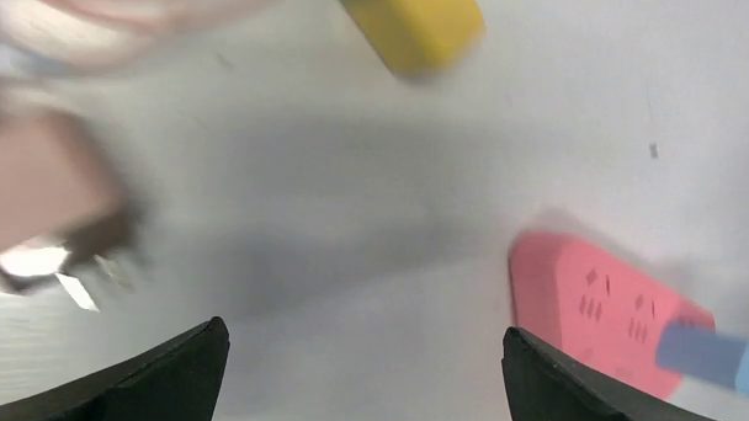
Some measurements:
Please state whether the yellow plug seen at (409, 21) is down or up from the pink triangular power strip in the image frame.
Up

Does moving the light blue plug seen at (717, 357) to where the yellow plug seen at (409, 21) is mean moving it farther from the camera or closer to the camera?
Closer

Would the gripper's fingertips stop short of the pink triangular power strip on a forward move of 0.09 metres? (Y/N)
N

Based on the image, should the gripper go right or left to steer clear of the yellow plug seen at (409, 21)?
Left

